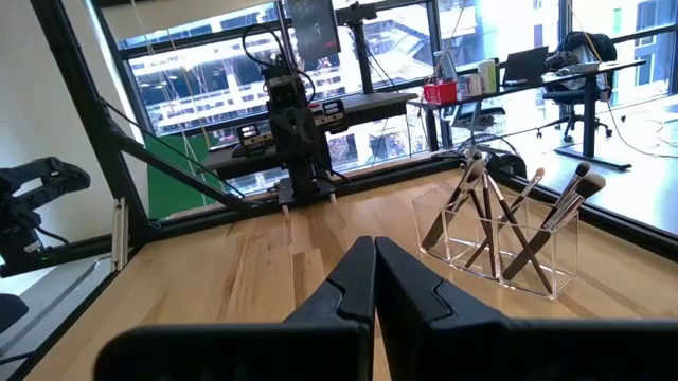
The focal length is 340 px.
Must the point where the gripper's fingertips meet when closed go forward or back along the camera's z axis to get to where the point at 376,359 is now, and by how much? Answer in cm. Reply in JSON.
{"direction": "forward", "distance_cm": 20.7}

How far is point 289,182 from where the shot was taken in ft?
2.765

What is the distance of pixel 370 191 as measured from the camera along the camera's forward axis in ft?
2.528

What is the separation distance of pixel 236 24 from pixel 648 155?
371.5 cm

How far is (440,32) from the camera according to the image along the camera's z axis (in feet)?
11.270

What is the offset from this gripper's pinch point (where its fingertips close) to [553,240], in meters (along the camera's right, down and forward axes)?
(0.218, 0.036, 0.265)

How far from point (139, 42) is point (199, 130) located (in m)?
0.929

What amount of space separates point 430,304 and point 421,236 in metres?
0.456

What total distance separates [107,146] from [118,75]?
3.107 metres

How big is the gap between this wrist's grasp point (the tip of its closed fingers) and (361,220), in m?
0.513

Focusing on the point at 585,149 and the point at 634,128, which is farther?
the point at 634,128

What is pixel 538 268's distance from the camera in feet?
1.201

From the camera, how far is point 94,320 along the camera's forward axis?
0.476m

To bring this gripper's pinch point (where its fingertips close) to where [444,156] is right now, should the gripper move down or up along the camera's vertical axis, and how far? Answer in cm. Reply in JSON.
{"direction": "up", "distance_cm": 10.4}

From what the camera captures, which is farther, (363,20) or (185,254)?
(363,20)

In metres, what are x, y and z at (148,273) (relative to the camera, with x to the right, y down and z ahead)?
(-0.337, 0.141, 0.583)

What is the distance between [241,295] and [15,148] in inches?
131.25

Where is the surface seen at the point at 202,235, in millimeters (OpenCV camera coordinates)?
(-296, 92, 710)

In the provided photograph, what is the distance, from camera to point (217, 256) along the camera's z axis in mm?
599

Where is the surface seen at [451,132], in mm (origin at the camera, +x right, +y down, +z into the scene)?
(985, -542, 3176)

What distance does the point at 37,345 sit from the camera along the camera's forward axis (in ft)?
1.412

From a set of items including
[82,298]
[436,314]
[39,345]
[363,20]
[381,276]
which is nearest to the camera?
[436,314]

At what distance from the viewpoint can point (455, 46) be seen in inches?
136.66

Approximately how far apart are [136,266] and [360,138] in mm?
2759

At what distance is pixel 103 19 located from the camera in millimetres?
3001

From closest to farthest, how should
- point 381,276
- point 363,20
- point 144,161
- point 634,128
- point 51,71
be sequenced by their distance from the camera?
point 381,276, point 144,161, point 363,20, point 51,71, point 634,128

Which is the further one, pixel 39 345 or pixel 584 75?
pixel 584 75
